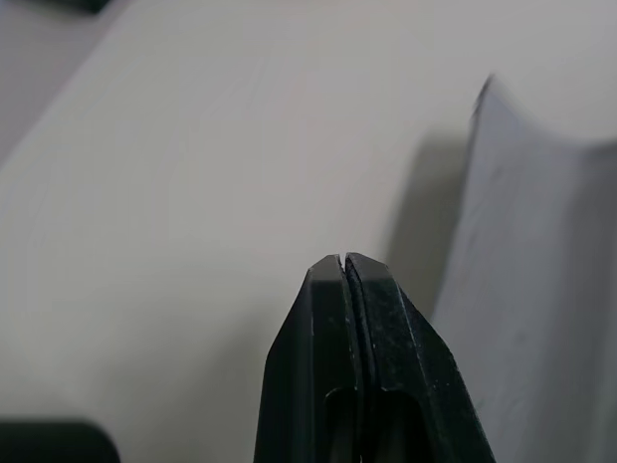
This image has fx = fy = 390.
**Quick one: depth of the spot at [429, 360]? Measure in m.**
roughly 0.062 meters

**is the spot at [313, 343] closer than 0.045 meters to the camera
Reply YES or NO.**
NO

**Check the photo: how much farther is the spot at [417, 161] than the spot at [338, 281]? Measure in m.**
roughly 0.107 meters

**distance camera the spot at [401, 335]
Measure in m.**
roughly 0.065 meters

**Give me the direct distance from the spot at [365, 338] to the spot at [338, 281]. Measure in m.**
roughly 0.014 meters

